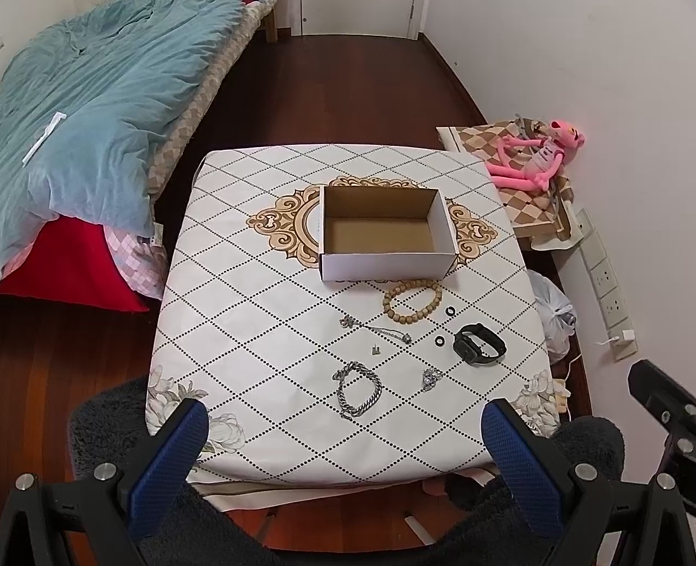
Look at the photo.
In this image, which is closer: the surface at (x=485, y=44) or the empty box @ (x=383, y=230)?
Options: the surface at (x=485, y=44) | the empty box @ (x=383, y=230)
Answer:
the empty box @ (x=383, y=230)
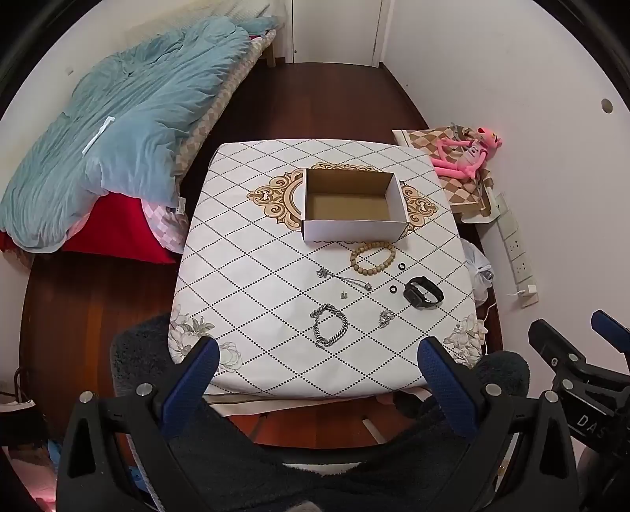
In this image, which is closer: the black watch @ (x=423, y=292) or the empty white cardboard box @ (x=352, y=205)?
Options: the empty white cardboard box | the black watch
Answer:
the black watch
